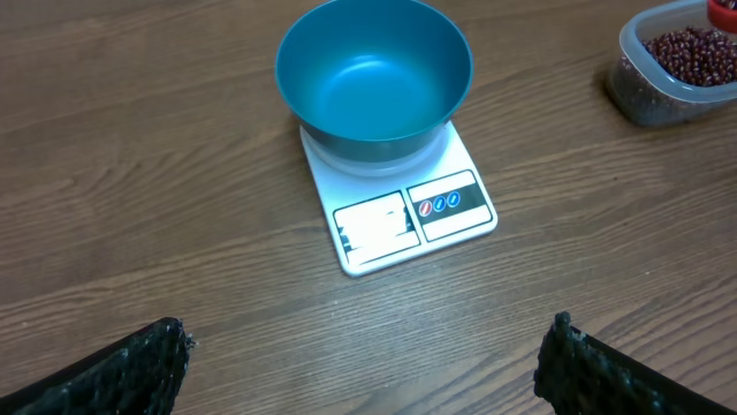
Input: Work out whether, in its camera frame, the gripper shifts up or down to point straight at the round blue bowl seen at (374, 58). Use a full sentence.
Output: In the wrist camera image, pointing straight at the round blue bowl requires the gripper to move up.
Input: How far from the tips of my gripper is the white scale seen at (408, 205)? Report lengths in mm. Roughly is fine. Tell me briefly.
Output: Distance from the fingertips to the white scale: 259 millimeters.
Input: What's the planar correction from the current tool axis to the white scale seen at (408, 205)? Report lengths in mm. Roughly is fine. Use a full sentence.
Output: The alignment correction needed for the white scale seen at (408, 205) in the gripper's frame is 36 millimeters right and 80 millimeters down.
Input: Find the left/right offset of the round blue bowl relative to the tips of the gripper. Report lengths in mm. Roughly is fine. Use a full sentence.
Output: The side offset from the fingertips to the round blue bowl works out to 5 millimeters right.
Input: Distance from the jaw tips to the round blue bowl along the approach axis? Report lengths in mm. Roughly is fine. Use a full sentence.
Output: Depth-wise, along the approach, the round blue bowl lies in front of the fingers by 349 millimeters.
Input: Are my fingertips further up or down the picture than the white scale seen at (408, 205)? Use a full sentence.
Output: The fingertips are further down in the picture.
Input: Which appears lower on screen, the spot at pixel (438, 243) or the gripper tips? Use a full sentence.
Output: The gripper tips are lower in the shot.
